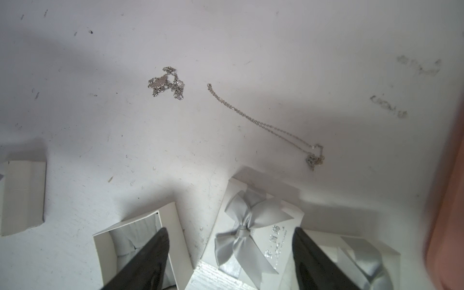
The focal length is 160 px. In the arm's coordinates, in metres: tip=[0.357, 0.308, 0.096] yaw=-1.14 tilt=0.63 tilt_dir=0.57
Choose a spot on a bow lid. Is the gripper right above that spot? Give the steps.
Bow lid: at (250, 226)
Where the gripper would land: (237, 212)
Offset right in the picture ≈ 0.012 m
Offset up in the picture ≈ -0.011 m
Picture right, in the arm's axes = (cos(yaw), sin(yaw)) = (cos(-1.14), sin(-1.14)) = (0.418, -0.909)
Picture up, in the arm's axes = (-sin(yaw), cos(yaw)) = (0.909, 0.418)
Move = offset right × picture right + offset up × picture up = 0.012 × (0.418, -0.909) + (-0.011) × (0.909, 0.418) = (-0.005, -0.016) m
Target = tip + move = (0.357, 0.308) + (-0.005, -0.016) = (0.352, 0.292) m
Length of the move = √((-0.005)² + (-0.016)²) = 0.017 m
Lined up (within 0.02 m)? 0.017 < 0.02, so yes
